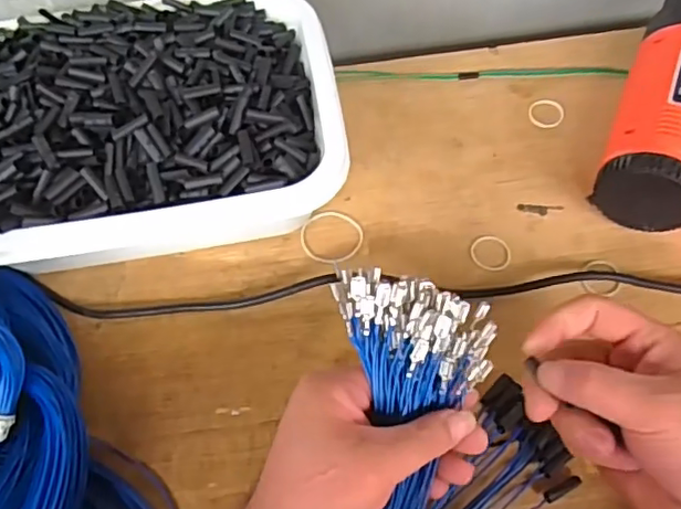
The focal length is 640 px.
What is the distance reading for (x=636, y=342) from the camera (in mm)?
343

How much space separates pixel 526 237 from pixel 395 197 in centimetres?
10.6

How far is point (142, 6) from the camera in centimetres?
50.1

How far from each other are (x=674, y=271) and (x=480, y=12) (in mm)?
308

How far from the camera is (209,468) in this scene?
41.4 centimetres

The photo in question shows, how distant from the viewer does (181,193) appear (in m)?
0.42

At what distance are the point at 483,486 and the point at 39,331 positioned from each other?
1.036ft

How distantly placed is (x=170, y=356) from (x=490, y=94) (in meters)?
0.34

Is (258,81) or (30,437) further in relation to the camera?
(258,81)

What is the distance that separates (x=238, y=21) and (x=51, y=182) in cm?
18.7

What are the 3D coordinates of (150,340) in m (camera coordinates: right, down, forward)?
(-0.136, 0.062, 0.459)

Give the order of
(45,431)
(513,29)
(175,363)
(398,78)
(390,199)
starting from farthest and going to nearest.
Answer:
(513,29) → (398,78) → (390,199) → (175,363) → (45,431)

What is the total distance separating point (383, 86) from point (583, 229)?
0.690 ft

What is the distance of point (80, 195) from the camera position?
1.384 feet

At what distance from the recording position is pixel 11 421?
403 mm

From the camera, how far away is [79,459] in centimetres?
39.1

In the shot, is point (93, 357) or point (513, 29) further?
point (513, 29)

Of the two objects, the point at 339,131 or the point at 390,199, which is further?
the point at 390,199

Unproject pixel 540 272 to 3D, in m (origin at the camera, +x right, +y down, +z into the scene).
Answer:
(0.146, 0.013, 0.467)

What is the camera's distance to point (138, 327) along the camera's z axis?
46.5cm

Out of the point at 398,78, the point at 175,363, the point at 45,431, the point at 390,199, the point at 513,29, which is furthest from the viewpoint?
the point at 513,29

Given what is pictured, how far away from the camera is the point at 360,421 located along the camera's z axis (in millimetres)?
339

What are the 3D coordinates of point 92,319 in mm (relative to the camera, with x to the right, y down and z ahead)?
(-181, 48, 466)
